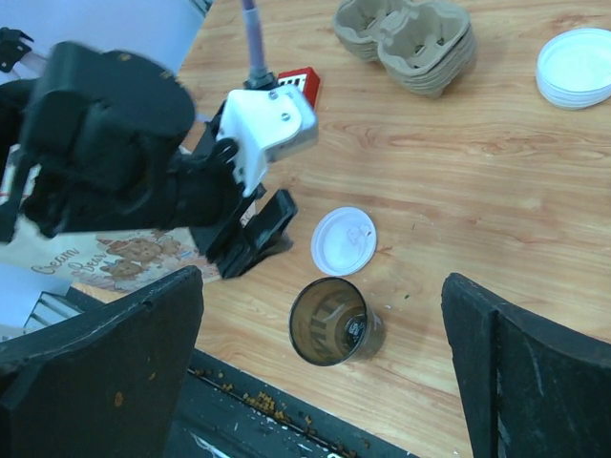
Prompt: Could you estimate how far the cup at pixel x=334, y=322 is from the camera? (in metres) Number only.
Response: 0.487

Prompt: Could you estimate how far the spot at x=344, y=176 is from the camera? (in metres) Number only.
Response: 0.583

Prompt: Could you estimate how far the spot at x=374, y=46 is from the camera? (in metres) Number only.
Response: 0.554

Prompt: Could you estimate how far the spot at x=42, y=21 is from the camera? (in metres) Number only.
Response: 0.752

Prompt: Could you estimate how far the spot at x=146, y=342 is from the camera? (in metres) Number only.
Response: 0.108

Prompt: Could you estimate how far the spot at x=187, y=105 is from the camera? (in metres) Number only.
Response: 0.224

